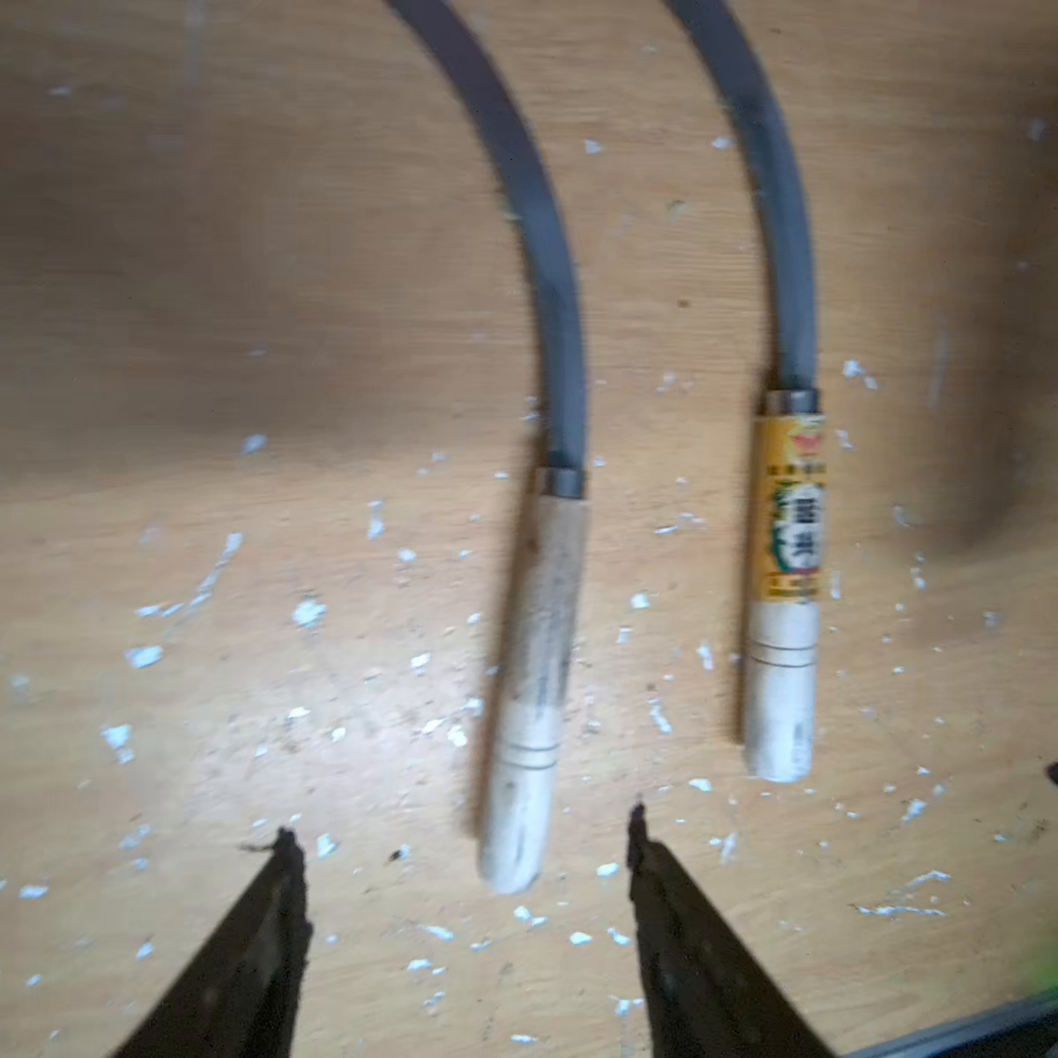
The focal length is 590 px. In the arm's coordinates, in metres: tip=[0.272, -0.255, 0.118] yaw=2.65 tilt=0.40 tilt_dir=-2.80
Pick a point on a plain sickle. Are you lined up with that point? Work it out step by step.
Plain sickle: at (541, 641)
Spot straight below the gripper: (369, 638)
Error right in the image ≈ 0.053 m
Error up in the image ≈ 0.001 m
Image right, in the arm's axes = (cos(yaw), sin(yaw)) = (cos(2.65), sin(2.65)) = (-0.882, 0.472)
Image up, in the arm's axes = (-sin(yaw), cos(yaw)) = (-0.472, -0.882)
Move = error right × image right + error up × image up = 0.053 × (-0.882, 0.472) + 0.001 × (-0.472, -0.882) = (-0.047, 0.024) m
New position = tip + move = (0.272, -0.255) + (-0.047, 0.024) = (0.225, -0.231) m
Length of the move = √((-0.047)² + 0.024²) = 0.053 m
Lined up (within 0.02 m)? 0.053 ≥ 0.02, so no
